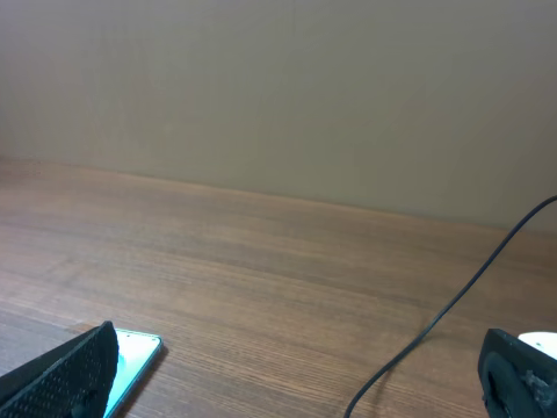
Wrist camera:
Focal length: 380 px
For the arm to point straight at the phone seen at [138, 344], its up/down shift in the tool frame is 17.6 centimetres down.
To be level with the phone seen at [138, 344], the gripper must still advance 17.8 centimetres.
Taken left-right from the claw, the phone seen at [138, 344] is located 14.3 centimetres to the left.
